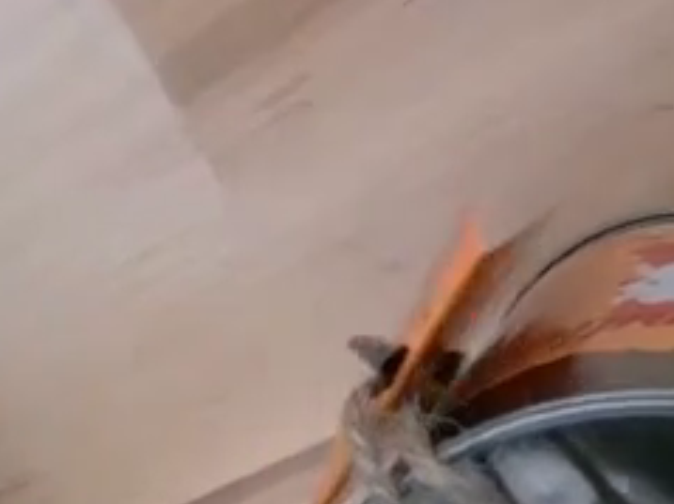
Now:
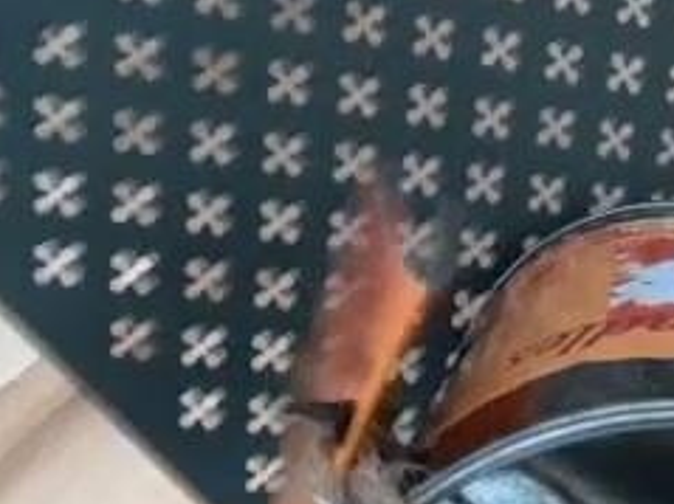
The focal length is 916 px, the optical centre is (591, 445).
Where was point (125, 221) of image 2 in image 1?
out of view
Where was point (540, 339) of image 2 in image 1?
moved
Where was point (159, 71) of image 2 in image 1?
out of view
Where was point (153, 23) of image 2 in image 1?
out of view
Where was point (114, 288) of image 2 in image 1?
out of view
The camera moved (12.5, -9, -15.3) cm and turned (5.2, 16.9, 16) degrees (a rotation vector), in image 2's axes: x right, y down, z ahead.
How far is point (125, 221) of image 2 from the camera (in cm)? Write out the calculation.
Match in image 1: out of view, so can't triangulate
Depth by eye ~ 14.9 cm
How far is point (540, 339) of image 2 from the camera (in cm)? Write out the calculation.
Match in image 1: it moved, so can't triangulate
Depth by eye ~ 10.3 cm
